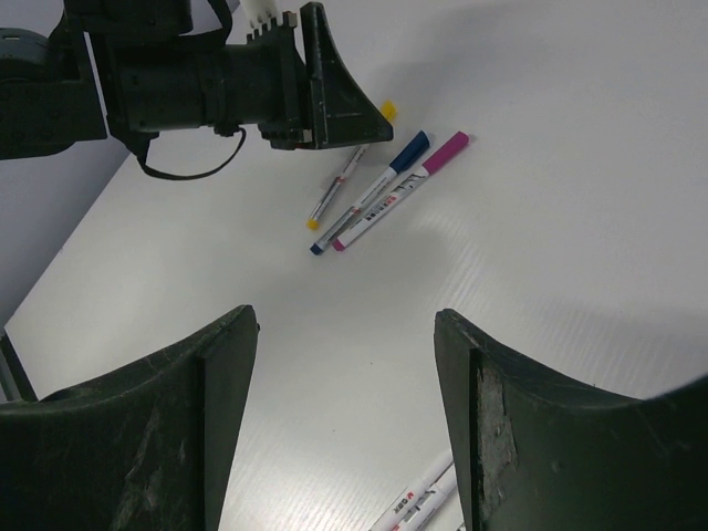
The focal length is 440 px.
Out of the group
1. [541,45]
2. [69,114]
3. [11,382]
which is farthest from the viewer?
[11,382]

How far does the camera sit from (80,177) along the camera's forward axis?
674mm

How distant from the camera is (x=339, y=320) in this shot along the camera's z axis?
340 millimetres

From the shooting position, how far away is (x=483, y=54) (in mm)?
389

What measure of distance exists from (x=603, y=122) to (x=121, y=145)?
2.274ft

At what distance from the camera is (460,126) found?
366 millimetres

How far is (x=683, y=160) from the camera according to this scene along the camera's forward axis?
0.875ft

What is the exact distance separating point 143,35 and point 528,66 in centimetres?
28.8

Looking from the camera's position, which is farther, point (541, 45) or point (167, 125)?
point (541, 45)

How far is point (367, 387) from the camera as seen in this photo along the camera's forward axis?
0.998ft

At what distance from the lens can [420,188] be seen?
358 mm

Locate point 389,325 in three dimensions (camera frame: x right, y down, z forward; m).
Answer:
(0.020, 0.046, 0.317)

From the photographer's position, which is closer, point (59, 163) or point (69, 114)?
point (69, 114)

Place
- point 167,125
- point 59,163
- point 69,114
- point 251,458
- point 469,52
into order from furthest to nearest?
point 59,163 > point 469,52 > point 251,458 > point 167,125 > point 69,114

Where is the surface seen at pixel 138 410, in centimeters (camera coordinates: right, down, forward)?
(-3.6, 2.4, 6.9)

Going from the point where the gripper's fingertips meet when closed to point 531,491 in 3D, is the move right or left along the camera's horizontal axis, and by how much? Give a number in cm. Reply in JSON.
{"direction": "right", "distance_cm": 3.0}

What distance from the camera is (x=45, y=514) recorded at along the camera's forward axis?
53mm

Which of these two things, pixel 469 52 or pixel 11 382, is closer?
pixel 469 52

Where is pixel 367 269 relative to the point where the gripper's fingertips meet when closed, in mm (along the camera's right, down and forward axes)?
(7, -11, 199)

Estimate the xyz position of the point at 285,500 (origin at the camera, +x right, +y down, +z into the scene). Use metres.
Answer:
(-0.053, 0.164, 0.297)

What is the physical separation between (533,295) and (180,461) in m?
0.24

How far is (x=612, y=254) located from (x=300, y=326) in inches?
9.09

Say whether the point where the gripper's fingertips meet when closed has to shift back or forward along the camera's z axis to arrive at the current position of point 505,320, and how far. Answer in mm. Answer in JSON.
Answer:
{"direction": "forward", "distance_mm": 129}

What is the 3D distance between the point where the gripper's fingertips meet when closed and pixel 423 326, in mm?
163

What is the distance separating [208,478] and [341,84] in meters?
0.30

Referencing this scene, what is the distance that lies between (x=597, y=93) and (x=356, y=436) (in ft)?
0.98

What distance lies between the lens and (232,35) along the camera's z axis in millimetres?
666
